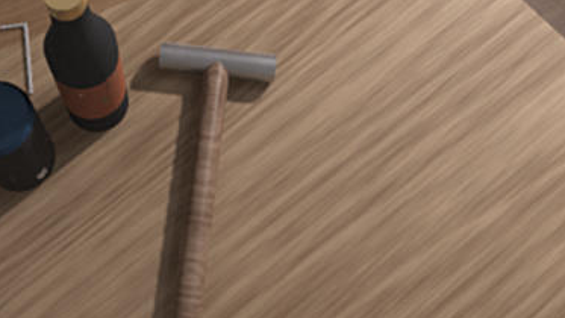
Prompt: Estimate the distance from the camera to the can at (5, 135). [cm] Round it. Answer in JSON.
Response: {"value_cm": 64}

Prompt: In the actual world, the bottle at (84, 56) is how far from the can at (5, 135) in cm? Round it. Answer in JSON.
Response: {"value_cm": 9}

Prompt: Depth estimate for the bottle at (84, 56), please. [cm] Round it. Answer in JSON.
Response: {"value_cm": 62}

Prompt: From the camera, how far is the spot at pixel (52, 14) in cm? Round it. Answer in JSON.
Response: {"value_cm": 57}

